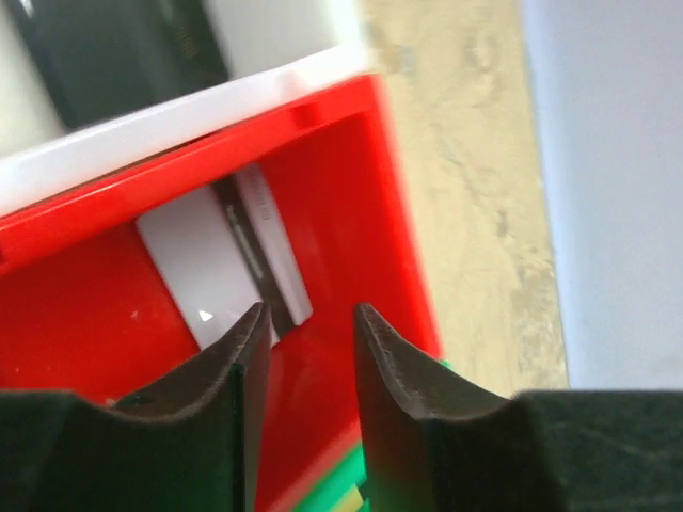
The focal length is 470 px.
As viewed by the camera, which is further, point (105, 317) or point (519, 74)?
point (519, 74)

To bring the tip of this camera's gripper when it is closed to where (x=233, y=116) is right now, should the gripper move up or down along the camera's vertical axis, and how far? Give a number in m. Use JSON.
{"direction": "up", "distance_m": 0.055}

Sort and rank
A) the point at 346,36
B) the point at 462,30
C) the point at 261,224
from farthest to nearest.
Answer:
the point at 462,30, the point at 261,224, the point at 346,36

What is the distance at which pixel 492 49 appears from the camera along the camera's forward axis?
33.7 cm

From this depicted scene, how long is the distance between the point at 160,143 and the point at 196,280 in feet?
0.308

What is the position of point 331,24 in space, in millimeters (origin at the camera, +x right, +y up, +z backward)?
(-3, 71, -142)

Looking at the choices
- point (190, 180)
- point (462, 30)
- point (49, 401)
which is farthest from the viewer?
point (462, 30)

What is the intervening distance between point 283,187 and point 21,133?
99 mm

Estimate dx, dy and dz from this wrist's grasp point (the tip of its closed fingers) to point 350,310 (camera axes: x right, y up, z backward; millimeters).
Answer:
(14, -7, -62)

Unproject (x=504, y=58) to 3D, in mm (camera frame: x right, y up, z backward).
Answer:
(119, 146, -349)

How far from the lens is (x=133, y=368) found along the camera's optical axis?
0.183 metres

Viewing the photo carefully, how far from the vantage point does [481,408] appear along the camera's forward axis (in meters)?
0.072

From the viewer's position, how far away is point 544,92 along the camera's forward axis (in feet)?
1.295

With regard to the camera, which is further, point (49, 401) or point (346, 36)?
point (346, 36)

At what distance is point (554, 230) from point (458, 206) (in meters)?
0.158

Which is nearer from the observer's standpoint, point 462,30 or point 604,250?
point 462,30

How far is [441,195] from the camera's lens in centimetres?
31.5

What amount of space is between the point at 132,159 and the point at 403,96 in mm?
206

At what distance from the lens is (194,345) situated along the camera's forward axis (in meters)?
0.200

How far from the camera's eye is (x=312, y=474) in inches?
6.23

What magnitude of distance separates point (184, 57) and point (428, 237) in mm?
191

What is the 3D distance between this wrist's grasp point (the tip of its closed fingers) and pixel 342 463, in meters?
0.061

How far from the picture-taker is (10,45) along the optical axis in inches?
5.73

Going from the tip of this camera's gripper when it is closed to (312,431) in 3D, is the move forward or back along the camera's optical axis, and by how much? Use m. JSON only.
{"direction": "forward", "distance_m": 0.025}

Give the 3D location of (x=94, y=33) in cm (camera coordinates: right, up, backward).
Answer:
(-8.4, 7.6, -15.4)

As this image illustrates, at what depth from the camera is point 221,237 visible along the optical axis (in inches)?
7.87

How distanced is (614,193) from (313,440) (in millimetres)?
366
